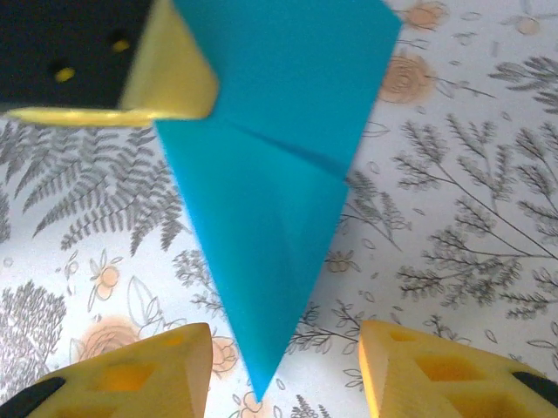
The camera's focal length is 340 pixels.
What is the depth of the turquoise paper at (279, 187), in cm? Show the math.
Physical span ~ 8.1 cm
Edges: (166, 151), (341, 207)
Apparent span = sqrt((341 - 166)**2 + (207 - 151)**2) = 184 px
Depth = focal length * physical span / apparent span = 340 * 8.1 / 184 = 15.0 cm
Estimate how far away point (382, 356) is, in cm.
7.7
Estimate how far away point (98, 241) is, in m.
0.187
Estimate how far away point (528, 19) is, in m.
0.164
